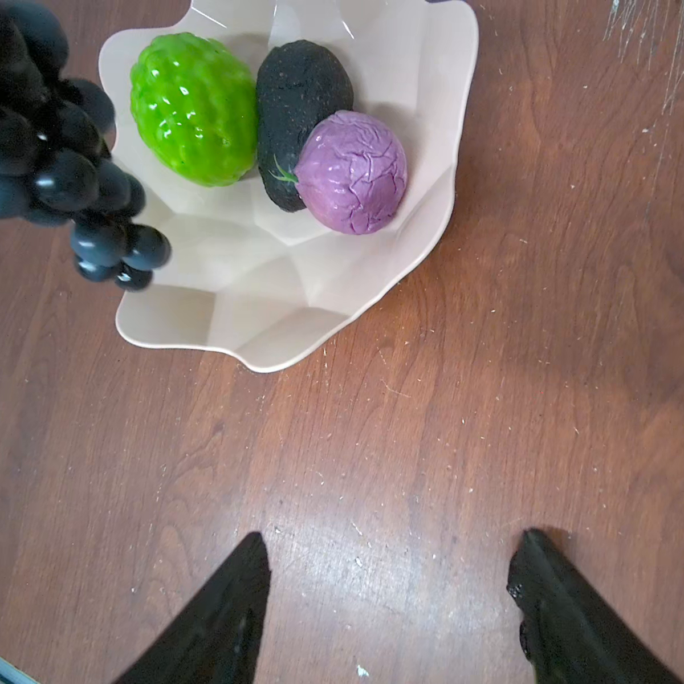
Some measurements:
[request] If a printed copy of the photo were rotated by 180 degrees once, where would the bumpy green fruit at (193,89) be, right or left?
[reply] right
[request] Looking through the back of a transparency of this image, is the bumpy green fruit at (193,89) on the left or right of the dark avocado?
[reply] right
